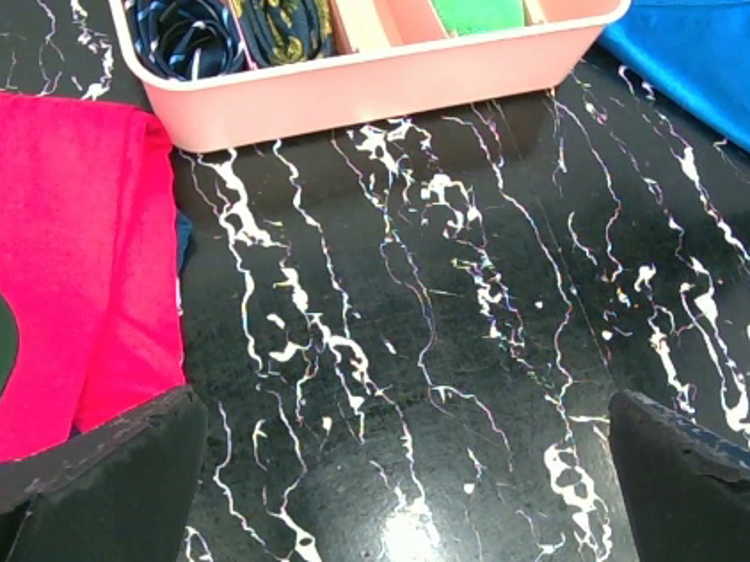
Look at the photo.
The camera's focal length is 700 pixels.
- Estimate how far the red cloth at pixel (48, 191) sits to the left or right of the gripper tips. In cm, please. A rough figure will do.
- Left: 20 cm
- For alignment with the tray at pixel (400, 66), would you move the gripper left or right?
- Left
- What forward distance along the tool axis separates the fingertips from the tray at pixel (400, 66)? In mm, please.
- 288 mm
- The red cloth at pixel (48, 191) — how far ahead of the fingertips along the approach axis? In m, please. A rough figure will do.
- 0.21 m
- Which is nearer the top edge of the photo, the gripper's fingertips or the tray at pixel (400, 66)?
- The tray at pixel (400, 66)
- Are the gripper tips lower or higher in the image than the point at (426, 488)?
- Higher
